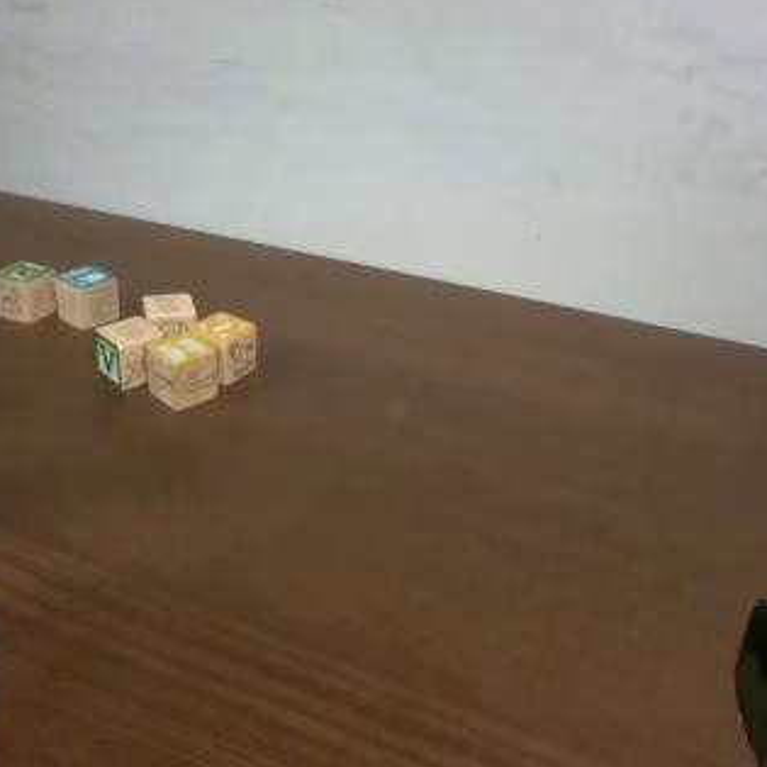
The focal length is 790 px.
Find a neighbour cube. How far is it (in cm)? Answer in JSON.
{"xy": [28, 278], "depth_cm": 51.7}
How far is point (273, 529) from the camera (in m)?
0.36
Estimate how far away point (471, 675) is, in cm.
30.1
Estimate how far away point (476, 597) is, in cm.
33.7
